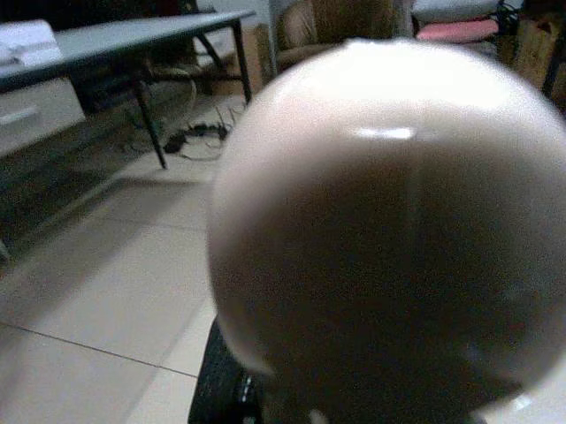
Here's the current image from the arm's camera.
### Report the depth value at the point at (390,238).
66 millimeters

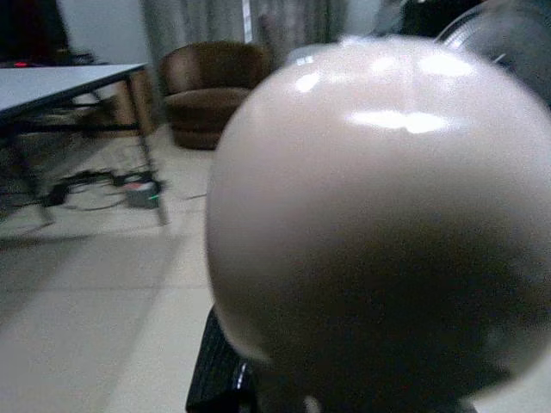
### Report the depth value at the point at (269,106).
75 millimeters

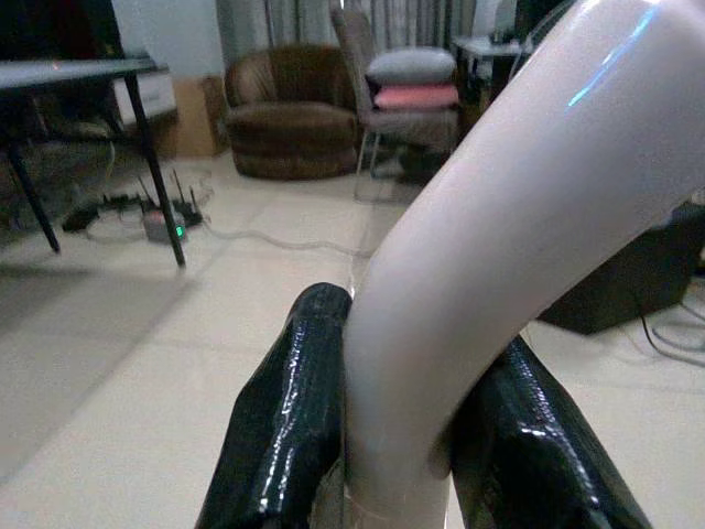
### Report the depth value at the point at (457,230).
60 millimeters

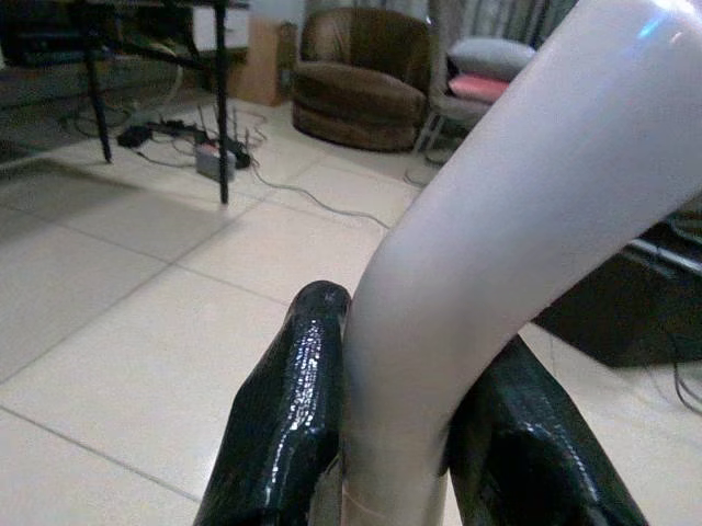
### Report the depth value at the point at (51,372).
808 millimeters

